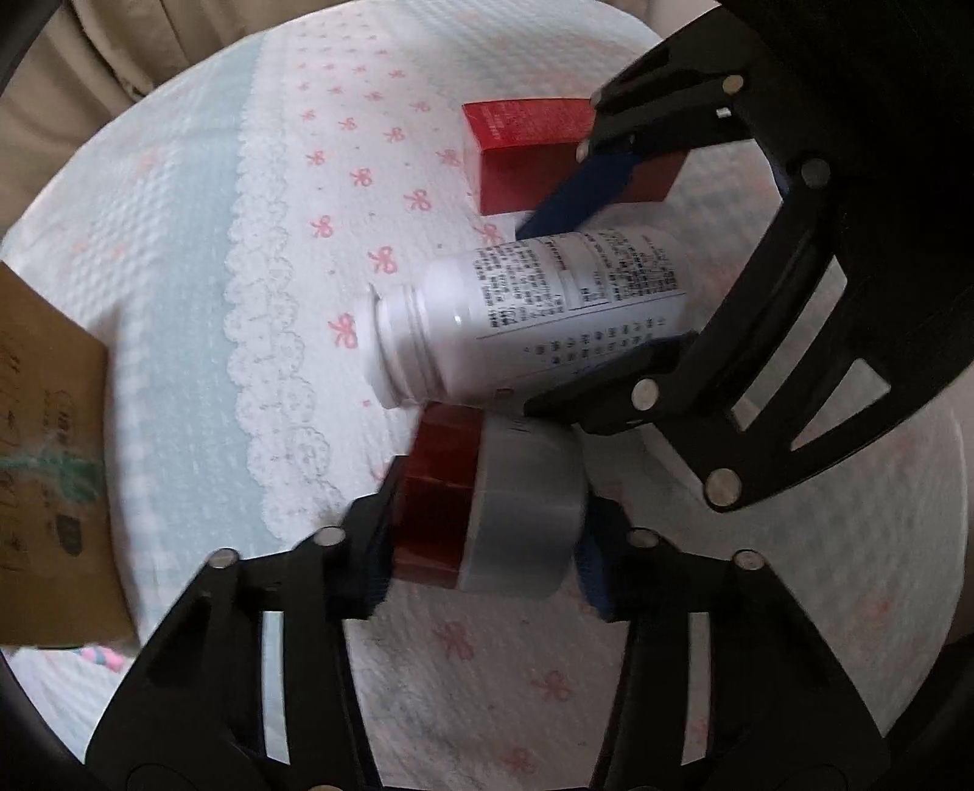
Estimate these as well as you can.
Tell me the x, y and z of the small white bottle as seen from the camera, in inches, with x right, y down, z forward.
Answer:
(0.3, -0.6, 3.8)
